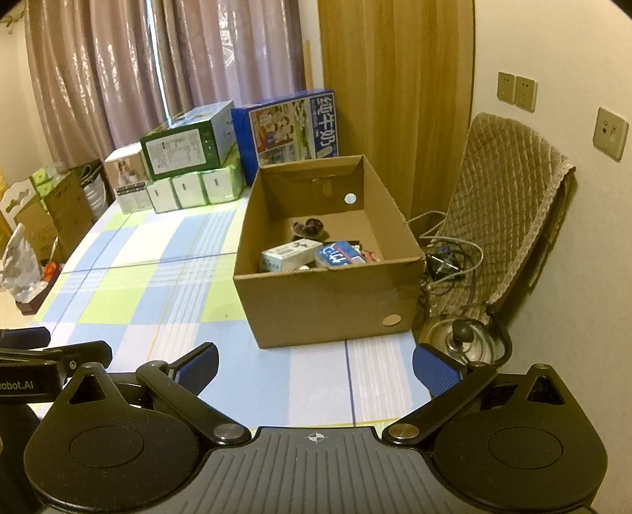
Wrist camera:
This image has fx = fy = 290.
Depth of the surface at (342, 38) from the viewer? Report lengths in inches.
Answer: 27.0 inches
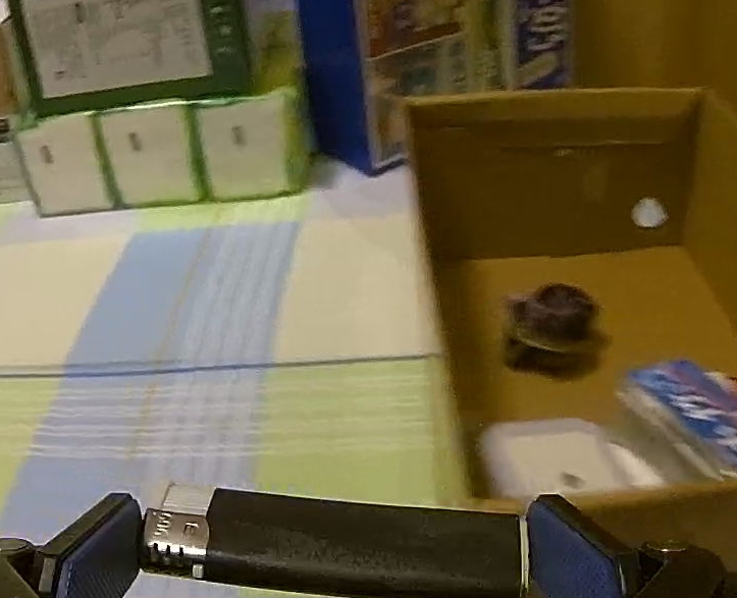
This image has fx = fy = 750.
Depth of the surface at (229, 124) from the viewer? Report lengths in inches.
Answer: 24.1 inches
